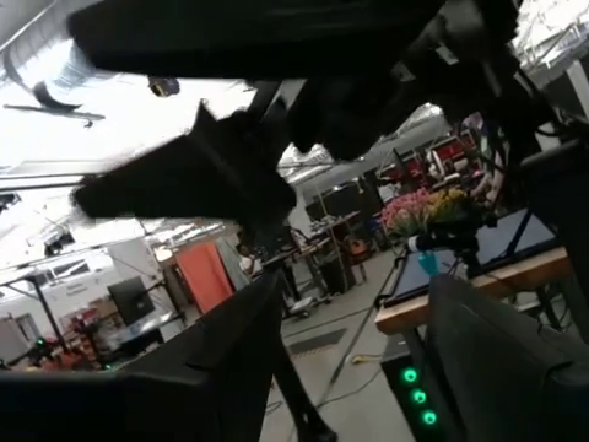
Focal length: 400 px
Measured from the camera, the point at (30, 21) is 8 ft away.
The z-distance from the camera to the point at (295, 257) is 20 ft.
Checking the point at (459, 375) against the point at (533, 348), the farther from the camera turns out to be the point at (459, 375).
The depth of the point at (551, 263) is 4 ft.
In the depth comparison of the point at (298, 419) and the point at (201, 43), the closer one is the point at (201, 43).
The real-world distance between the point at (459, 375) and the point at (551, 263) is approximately 5 ft.
